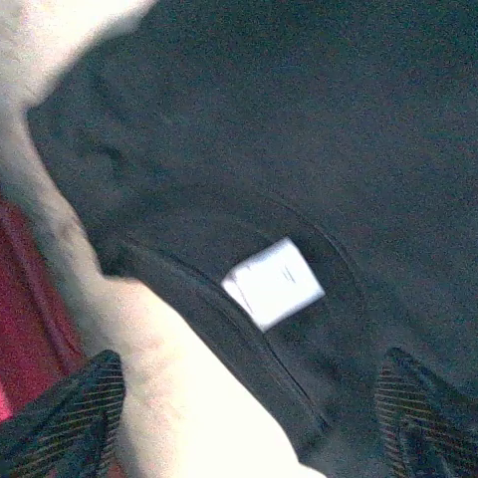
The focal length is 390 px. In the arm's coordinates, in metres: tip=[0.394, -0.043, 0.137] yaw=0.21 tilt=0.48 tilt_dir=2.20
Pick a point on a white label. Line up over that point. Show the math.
White label: at (274, 284)
Spot straight below the gripper: (298, 283)
Gap right in the picture: about -0.013 m
Gap up in the picture: about 0.000 m
Picture right, in the arm's axes = (cos(yaw), sin(yaw)) = (cos(0.21), sin(0.21)) = (0.978, 0.208)
Picture up, in the arm's axes = (-sin(yaw), cos(yaw)) = (-0.208, 0.978)
Move = gap right * picture right + gap up * picture up = -0.013 * (0.978, 0.208) + 0.000 * (-0.208, 0.978) = (-0.013, -0.003) m
Target = tip + move = (0.394, -0.043) + (-0.013, -0.003) = (0.381, -0.046) m
Length of the move = sqrt((-0.013)^2 + (-0.003)^2) = 0.013 m
Lined up before moving (within 0.02 m)? 0.013 < 0.02, so yes
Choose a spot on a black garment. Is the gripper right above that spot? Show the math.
Black garment: at (381, 133)
Spot straight below the gripper: (298, 283)
Gap right in the picture: about 0.044 m
Gap up in the picture: about 0.081 m
Picture right, in the arm's axes = (cos(yaw), sin(yaw)) = (cos(0.21), sin(0.21)) = (0.978, 0.208)
Picture up, in the arm's axes = (-sin(yaw), cos(yaw)) = (-0.208, 0.978)
Move = gap right * picture right + gap up * picture up = 0.044 * (0.978, 0.208) + 0.081 * (-0.208, 0.978) = (0.026, 0.088) m
Target = tip + move = (0.394, -0.043) + (0.026, 0.088) = (0.420, 0.045) m
Length of the move = sqrt(0.026^2 + 0.088^2) = 0.092 m
Lined up (within 0.02 m)? 0.092 >= 0.02, so no
